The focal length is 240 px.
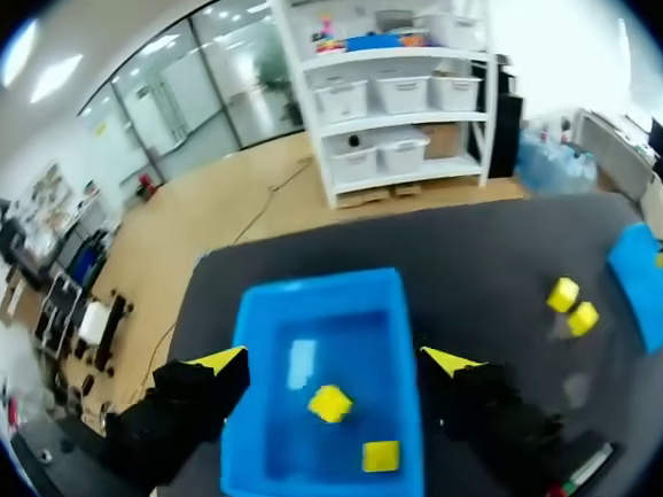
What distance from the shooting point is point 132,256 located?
1.88 meters

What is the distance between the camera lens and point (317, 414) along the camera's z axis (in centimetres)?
21.4

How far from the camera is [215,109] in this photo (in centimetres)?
247.6

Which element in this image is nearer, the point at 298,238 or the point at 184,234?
the point at 298,238

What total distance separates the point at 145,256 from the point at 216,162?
1.56m

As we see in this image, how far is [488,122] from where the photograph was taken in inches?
43.83

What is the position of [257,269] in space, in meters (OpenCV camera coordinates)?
(-0.118, 0.032, 0.374)

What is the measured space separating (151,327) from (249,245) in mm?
1480

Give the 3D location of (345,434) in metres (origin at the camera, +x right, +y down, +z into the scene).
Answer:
(0.015, 0.190, 0.194)

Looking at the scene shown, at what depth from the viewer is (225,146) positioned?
2835mm

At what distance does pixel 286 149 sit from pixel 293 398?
2.55 metres

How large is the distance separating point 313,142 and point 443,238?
3.796 ft

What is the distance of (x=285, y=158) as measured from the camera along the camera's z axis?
88.50 inches

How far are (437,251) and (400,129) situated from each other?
134.3 centimetres

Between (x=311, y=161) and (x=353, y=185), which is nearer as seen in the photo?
(x=353, y=185)

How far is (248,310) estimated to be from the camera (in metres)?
0.25

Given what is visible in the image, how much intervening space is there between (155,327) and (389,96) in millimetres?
2025

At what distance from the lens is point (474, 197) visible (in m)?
1.40

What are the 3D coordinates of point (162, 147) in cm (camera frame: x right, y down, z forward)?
(-242.6, -149.7, 263.3)

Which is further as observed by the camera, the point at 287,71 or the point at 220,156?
the point at 220,156

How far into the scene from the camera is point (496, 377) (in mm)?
65

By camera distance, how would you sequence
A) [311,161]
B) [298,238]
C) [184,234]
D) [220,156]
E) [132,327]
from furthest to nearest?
[220,156] → [311,161] → [184,234] → [132,327] → [298,238]

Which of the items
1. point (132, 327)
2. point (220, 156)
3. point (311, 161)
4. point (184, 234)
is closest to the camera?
point (132, 327)
